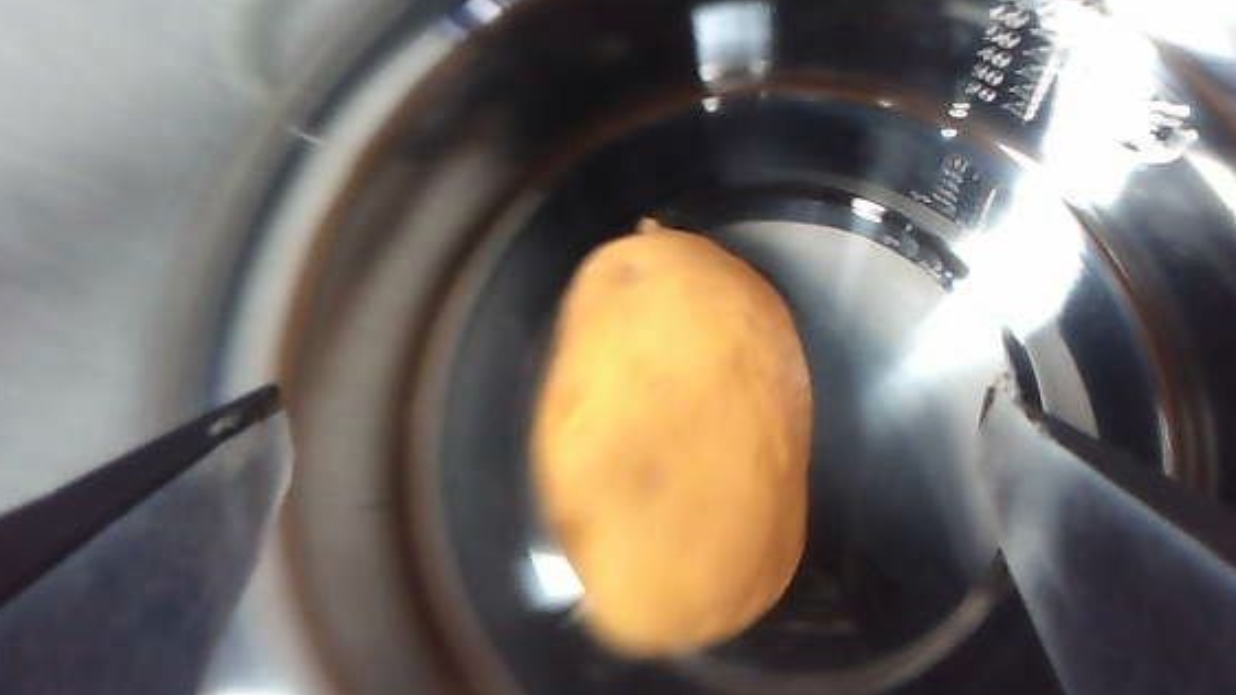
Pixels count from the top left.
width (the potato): 57 millimetres
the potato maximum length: 88 millimetres
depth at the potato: 193 millimetres
